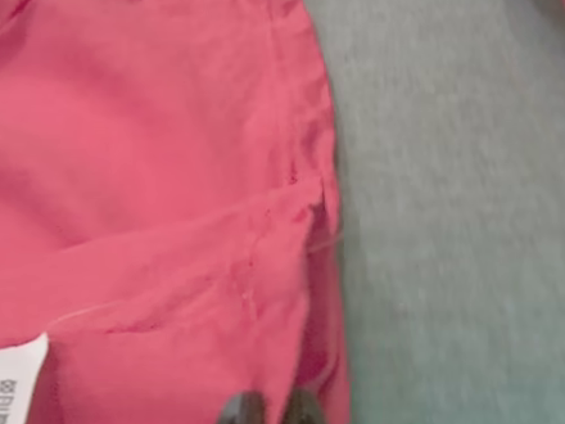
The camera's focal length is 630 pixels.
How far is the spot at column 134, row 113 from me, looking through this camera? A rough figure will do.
I'd estimate 20 centimetres.
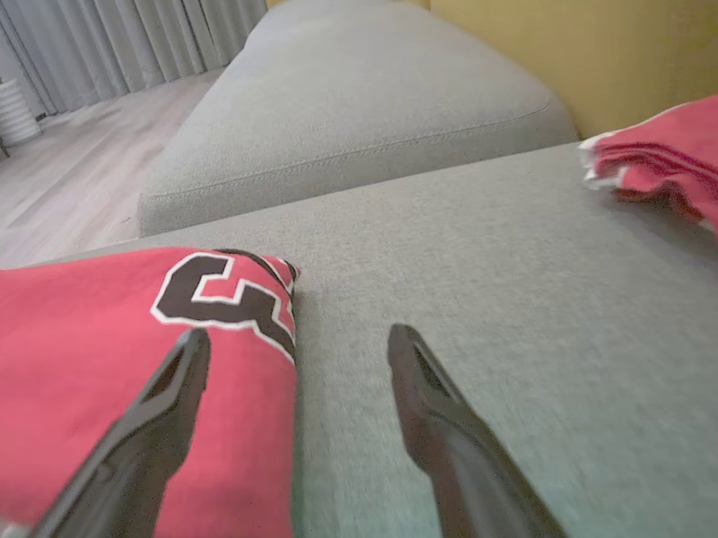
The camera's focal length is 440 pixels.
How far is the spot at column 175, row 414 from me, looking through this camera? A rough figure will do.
I'd estimate 8 centimetres.
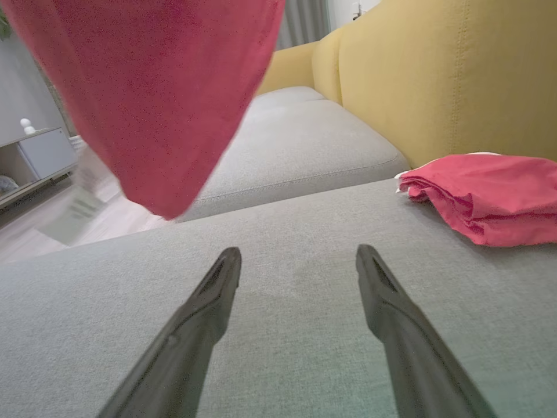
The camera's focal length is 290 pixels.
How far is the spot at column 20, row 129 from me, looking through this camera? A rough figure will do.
I'd estimate 257 centimetres.
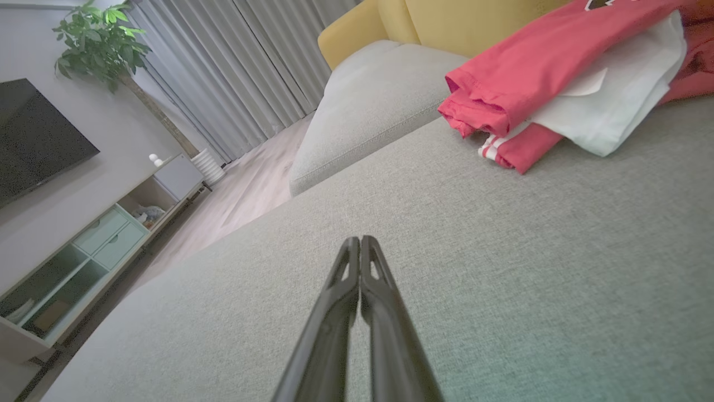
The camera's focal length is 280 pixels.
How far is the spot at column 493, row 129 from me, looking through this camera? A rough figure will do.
I'd estimate 20 centimetres.
